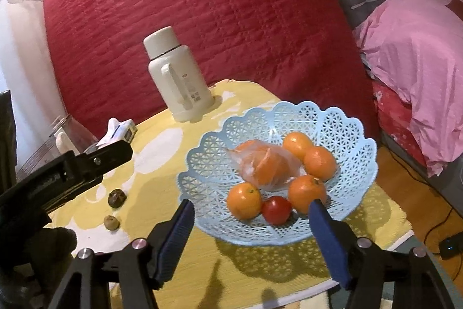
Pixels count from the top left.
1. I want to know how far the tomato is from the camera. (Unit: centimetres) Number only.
18.8
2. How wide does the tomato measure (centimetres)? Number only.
3.0
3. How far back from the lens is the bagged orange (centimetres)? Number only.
20.0
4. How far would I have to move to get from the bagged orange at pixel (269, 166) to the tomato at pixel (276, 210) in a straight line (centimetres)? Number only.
4.3
